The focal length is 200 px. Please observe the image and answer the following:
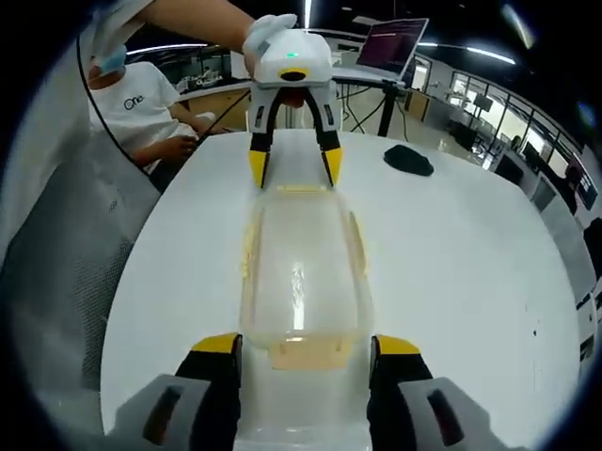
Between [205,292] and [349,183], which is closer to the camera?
[205,292]

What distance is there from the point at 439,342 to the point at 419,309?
0.139 ft

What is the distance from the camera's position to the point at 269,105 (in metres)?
0.191

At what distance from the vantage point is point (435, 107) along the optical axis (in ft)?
9.560

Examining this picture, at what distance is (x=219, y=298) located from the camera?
0.542 ft

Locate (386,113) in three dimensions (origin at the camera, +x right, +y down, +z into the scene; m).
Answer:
(0.304, -0.461, 0.563)

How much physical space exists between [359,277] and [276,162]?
23.0 cm

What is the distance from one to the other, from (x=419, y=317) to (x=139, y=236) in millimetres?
351

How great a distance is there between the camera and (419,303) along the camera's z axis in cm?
16.5

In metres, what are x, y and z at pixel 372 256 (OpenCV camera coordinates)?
(0.074, 0.018, 0.199)

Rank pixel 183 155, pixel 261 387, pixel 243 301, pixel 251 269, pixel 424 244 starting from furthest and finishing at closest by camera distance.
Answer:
pixel 183 155 → pixel 424 244 → pixel 251 269 → pixel 243 301 → pixel 261 387

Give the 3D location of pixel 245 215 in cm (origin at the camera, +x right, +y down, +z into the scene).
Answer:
(-6.9, -2.9, 23.0)

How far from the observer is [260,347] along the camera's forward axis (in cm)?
14.1

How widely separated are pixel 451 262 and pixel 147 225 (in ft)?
1.347

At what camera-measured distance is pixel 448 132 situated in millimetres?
3207

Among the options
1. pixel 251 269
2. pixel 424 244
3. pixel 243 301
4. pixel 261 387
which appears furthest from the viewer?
pixel 424 244

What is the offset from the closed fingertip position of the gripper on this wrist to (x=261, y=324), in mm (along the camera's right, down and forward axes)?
(-46, 16, 25)

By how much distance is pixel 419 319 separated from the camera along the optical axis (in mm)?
155

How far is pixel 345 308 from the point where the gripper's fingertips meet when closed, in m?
0.046

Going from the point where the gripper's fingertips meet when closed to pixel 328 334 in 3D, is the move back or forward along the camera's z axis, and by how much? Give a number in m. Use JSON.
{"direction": "forward", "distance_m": 0.022}

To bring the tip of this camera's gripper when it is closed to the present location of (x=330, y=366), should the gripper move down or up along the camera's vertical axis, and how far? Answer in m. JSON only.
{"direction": "down", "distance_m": 0.045}

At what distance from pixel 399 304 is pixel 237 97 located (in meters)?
1.822

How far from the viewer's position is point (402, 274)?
7.31 inches

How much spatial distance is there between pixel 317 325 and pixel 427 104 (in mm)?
4925

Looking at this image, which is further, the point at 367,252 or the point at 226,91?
the point at 226,91

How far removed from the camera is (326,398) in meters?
0.116

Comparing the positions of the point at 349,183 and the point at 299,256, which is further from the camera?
the point at 349,183
